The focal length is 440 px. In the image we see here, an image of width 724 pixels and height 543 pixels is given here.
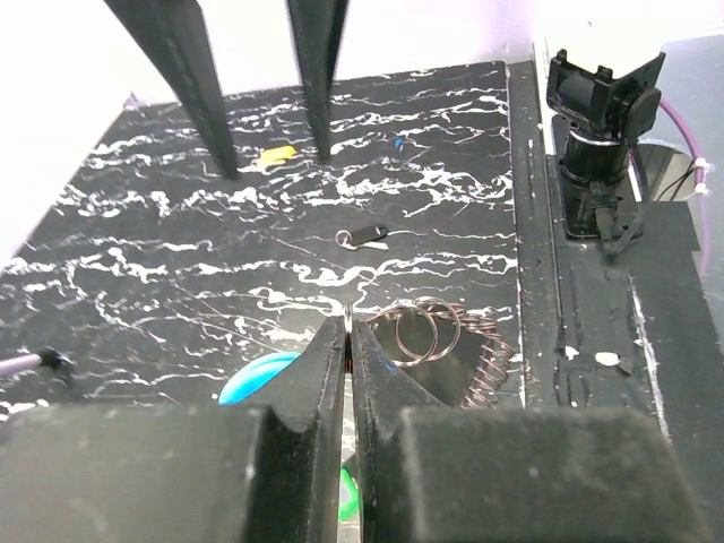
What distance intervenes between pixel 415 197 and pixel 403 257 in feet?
0.299

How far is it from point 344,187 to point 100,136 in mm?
530

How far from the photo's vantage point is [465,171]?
1.777ft

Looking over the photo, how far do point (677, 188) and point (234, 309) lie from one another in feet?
1.611

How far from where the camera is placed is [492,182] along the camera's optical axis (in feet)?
1.710

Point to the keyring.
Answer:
(436,337)

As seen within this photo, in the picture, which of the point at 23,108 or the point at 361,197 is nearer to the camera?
the point at 361,197

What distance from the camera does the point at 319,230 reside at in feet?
1.769

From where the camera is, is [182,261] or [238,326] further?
[182,261]

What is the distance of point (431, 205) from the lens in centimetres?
52.2

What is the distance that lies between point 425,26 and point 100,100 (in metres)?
0.596

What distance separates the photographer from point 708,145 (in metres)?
0.483

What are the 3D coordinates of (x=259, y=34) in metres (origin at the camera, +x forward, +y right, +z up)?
(0.715, -0.153, 0.392)

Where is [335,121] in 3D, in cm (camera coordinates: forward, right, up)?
(66.2, -2.7, 23.0)

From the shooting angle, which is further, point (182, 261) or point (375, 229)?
point (182, 261)

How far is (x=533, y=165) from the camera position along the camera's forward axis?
530 millimetres

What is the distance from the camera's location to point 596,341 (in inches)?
15.33

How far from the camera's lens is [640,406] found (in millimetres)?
351
